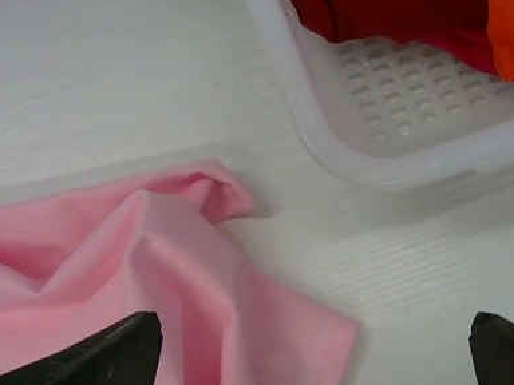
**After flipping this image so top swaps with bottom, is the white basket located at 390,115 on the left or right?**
right

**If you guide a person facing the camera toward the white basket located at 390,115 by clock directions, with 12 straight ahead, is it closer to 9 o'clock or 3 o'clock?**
9 o'clock

